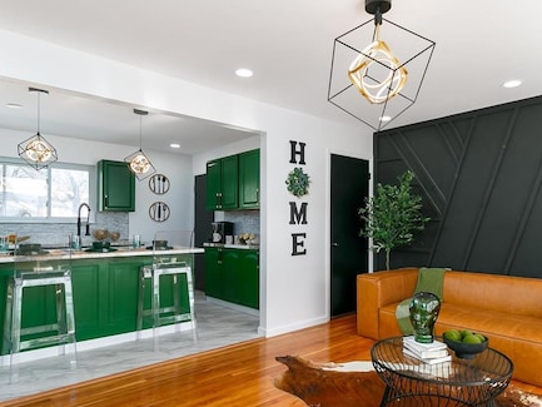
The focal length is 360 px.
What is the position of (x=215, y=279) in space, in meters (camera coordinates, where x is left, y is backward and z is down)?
(0.84, -5.78, 1.21)

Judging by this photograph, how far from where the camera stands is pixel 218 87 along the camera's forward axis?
12.5ft

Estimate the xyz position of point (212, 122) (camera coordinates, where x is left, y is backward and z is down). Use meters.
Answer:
(0.59, -3.87, -0.84)

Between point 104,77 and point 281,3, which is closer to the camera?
point 281,3

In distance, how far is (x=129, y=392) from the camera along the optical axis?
284cm

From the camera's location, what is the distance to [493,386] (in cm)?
198

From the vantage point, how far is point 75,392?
9.48 ft

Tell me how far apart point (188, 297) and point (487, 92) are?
13.4 feet

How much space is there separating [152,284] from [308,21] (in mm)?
3233

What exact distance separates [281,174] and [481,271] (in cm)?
267

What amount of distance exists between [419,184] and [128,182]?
4.75 meters

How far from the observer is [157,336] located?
13.7 ft

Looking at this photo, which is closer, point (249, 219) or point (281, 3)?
point (281, 3)

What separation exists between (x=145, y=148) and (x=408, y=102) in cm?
470

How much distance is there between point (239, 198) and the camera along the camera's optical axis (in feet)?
18.1

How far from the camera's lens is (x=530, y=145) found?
3659mm

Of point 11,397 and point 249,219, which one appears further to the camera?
point 249,219

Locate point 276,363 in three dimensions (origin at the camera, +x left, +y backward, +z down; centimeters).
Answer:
(-6, -327, 147)

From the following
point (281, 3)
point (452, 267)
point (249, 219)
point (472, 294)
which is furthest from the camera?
point (249, 219)

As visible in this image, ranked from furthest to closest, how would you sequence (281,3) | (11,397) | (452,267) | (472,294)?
(452,267)
(472,294)
(11,397)
(281,3)

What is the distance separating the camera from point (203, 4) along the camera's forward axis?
238 cm

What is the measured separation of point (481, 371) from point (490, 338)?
1.04m

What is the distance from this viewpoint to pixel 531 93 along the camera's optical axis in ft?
11.6
